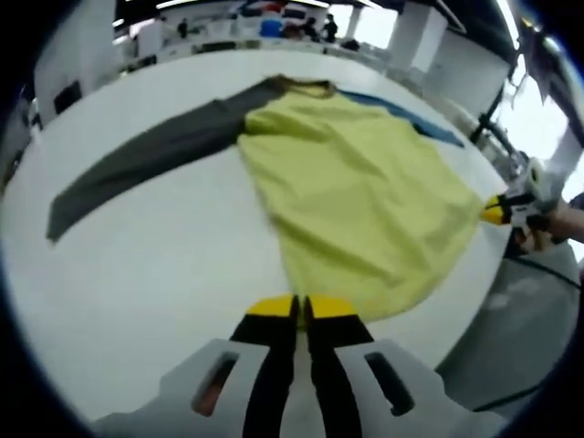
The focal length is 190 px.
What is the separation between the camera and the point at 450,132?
0.446 m

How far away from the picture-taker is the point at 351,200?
0.584ft

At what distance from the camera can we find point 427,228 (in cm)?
17.4

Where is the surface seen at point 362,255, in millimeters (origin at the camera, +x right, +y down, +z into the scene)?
(50, 33, 145)

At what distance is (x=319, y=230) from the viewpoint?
15.2 cm

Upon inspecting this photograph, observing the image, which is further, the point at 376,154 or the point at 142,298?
the point at 376,154

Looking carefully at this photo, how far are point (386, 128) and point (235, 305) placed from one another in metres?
0.335

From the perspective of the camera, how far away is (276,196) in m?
0.162

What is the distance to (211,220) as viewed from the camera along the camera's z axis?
5.70 inches

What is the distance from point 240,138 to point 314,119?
0.347 ft

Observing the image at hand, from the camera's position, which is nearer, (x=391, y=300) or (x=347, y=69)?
(x=391, y=300)

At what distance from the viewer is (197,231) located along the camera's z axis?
137 millimetres

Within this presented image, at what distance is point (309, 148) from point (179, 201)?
0.483 ft

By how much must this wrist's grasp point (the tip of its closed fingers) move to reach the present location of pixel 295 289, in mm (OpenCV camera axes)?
(0, 1, 0)

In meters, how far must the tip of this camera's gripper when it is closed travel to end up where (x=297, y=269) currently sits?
0.013

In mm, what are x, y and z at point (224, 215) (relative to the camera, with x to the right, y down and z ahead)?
(-60, 2, 150)

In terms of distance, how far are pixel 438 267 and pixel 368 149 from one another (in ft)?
0.551

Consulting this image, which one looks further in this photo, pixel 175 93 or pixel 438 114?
pixel 438 114

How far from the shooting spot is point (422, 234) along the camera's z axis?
16.8 cm

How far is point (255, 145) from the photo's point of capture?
0.196 m

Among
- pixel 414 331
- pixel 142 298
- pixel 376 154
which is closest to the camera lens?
pixel 142 298

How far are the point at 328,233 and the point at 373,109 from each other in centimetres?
30.1

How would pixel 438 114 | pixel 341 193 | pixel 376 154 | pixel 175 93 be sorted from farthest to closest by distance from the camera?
pixel 438 114 > pixel 175 93 > pixel 376 154 > pixel 341 193

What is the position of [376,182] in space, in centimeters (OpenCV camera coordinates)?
(8.4, -3.3, 19.9)

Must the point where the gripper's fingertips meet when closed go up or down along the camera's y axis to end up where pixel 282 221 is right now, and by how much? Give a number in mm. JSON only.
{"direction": "up", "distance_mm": 44}

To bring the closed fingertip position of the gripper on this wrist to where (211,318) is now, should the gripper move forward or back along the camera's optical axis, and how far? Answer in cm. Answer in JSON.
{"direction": "back", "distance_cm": 2.1}

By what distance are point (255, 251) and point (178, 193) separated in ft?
0.303
